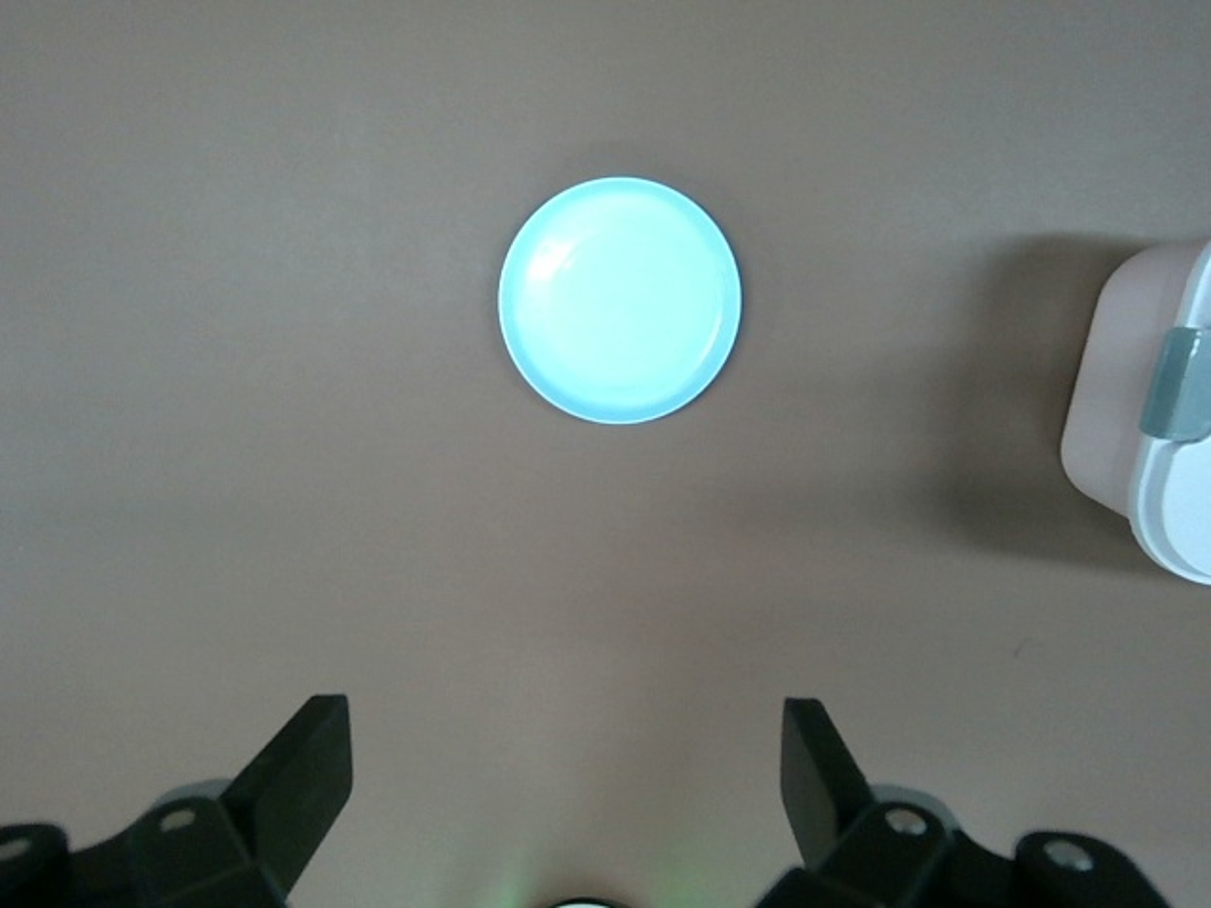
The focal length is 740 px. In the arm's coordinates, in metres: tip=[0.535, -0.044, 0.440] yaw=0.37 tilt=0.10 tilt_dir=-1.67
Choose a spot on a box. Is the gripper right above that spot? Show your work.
Box: at (1147, 434)
Where the gripper would land: (624, 441)
Offset right in the picture ≈ 0.320 m
Offset up in the picture ≈ 0.023 m
Picture right, in the arm's axes = (cos(yaw), sin(yaw)) = (cos(0.37), sin(0.37)) = (0.932, 0.362)
Picture up, in the arm's axes = (-sin(yaw), cos(yaw)) = (-0.362, 0.932)
Move = offset right · picture right + offset up · picture up = 0.320 · (0.932, 0.362) + 0.023 · (-0.362, 0.932) = (0.290, 0.137) m
New position = tip + move = (0.535, -0.044) + (0.290, 0.137) = (0.825, 0.093) m
Length of the move = √(0.290² + 0.137²) = 0.321 m
Lined up (within 0.02 m)? 0.321 ≥ 0.02, so no
